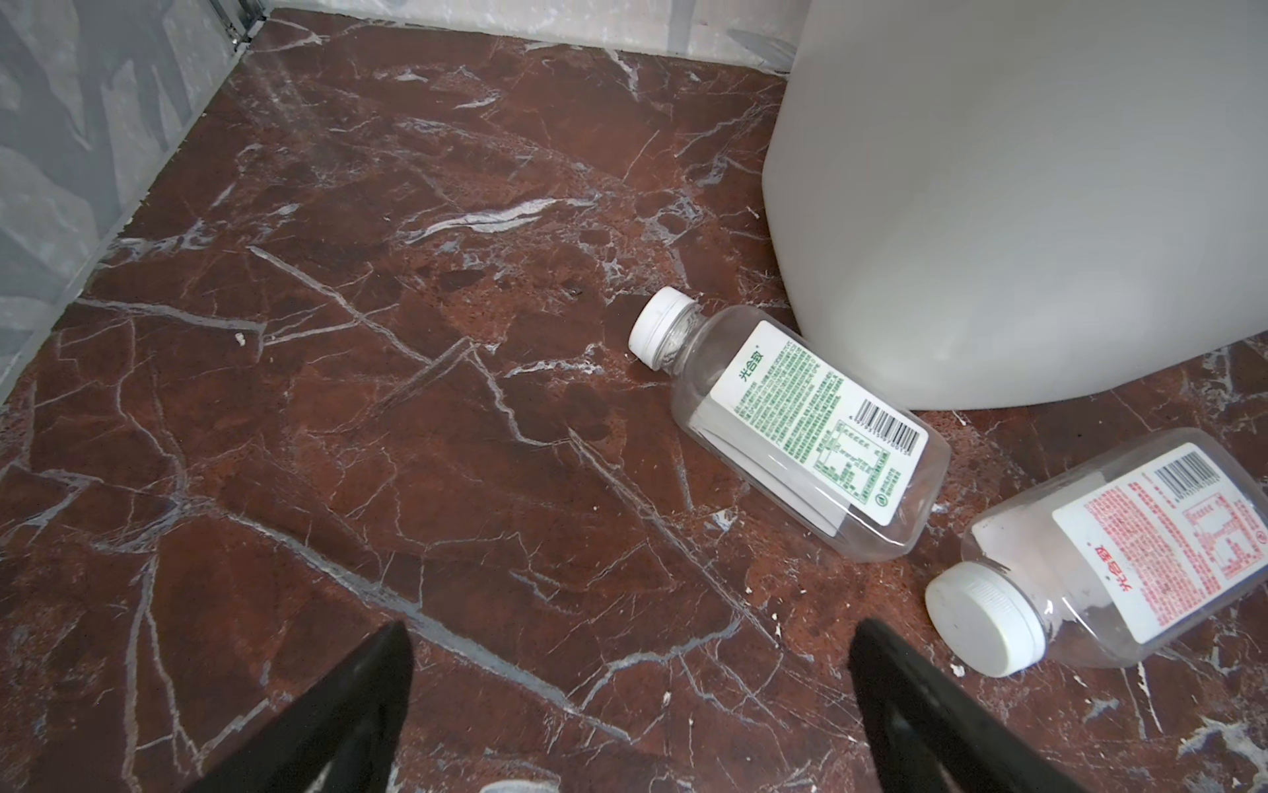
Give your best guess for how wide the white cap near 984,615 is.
3.8 centimetres
